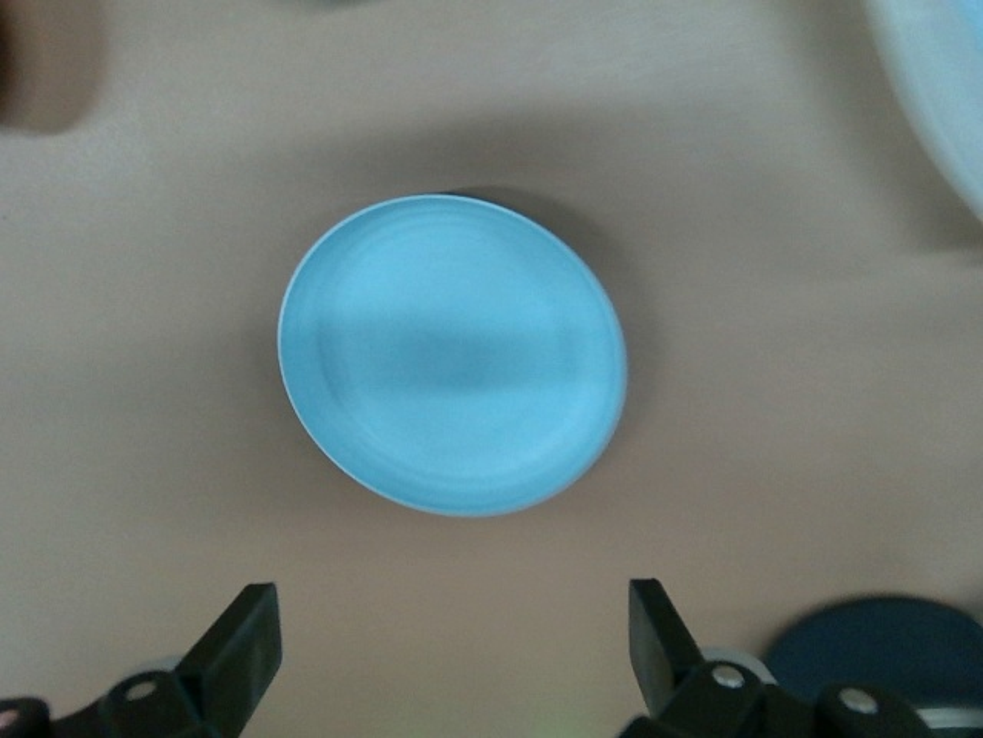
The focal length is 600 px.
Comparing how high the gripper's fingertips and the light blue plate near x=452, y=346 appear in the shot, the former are lower.
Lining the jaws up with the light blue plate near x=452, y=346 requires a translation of 0.5 inches to the left and 2.0 inches up.
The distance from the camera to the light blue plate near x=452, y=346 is 14.2 inches.
